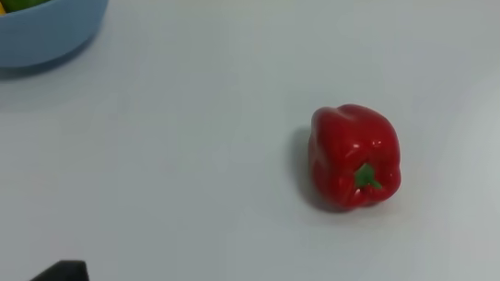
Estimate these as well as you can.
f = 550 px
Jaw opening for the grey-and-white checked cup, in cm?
I can't find the grey-and-white checked cup in this picture.
